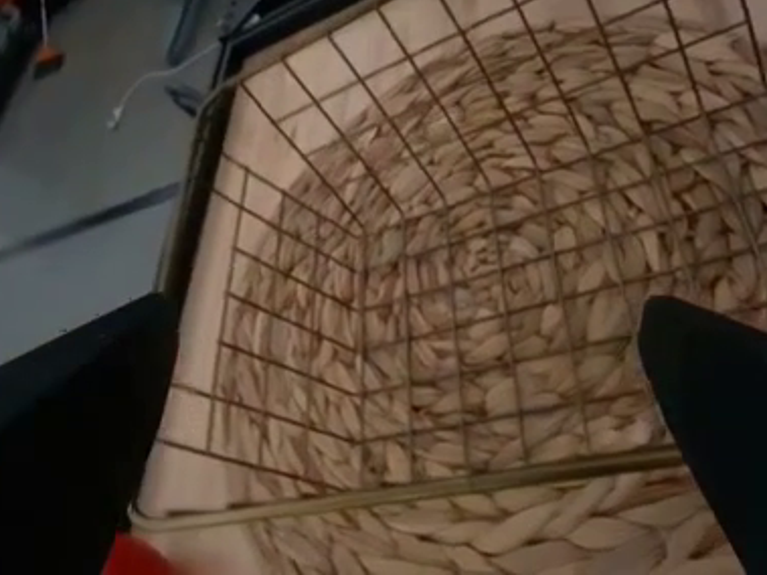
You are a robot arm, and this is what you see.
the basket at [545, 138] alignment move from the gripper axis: 93 mm right, 30 mm down
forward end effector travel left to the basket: 268 mm
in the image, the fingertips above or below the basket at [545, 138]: below
